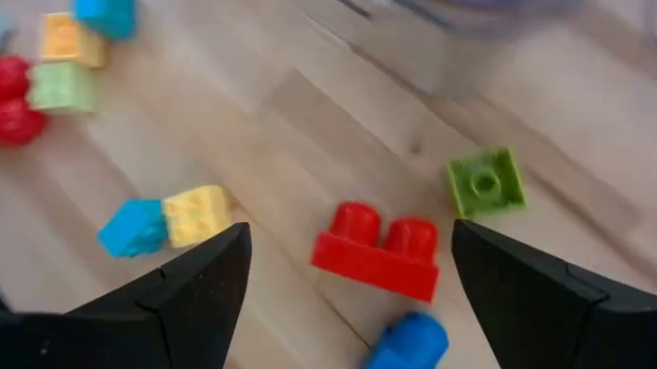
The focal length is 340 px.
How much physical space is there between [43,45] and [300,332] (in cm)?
26.1

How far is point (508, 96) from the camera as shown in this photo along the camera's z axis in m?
0.19

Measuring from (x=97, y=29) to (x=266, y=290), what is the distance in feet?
0.69

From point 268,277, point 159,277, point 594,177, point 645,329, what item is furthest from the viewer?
point 268,277

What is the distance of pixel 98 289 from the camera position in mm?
243

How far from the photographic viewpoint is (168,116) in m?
0.24

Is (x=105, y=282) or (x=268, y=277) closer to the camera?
(x=268, y=277)

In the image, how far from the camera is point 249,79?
0.22m

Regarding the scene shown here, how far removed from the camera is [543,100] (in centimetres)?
18.5

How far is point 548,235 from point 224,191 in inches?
7.50

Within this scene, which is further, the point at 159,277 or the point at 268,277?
the point at 268,277

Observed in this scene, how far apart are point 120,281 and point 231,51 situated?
177 mm

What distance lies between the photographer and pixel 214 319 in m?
0.08

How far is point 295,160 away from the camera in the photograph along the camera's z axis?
0.21 meters

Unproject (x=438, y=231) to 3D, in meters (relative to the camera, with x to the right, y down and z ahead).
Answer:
(0.062, 0.026, 0.194)

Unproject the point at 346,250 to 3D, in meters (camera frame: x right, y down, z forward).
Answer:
(0.009, 0.033, 0.175)

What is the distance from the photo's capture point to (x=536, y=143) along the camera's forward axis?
185 millimetres
